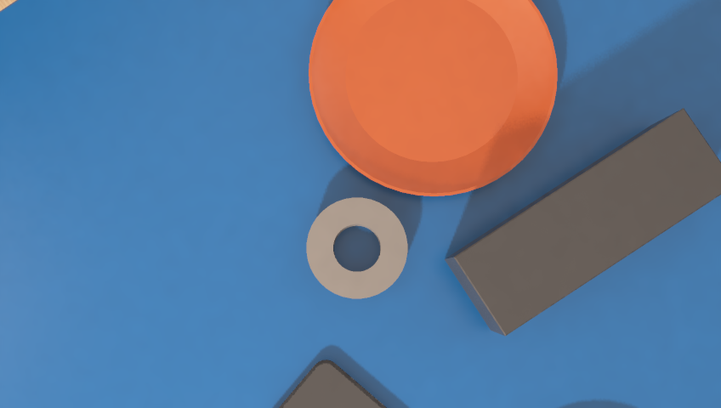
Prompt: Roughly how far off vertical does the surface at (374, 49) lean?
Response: 90°.

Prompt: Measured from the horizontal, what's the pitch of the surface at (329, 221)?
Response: 0°.

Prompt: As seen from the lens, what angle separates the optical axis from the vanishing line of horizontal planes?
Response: 85°.

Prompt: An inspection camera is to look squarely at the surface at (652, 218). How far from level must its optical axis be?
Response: 90°.

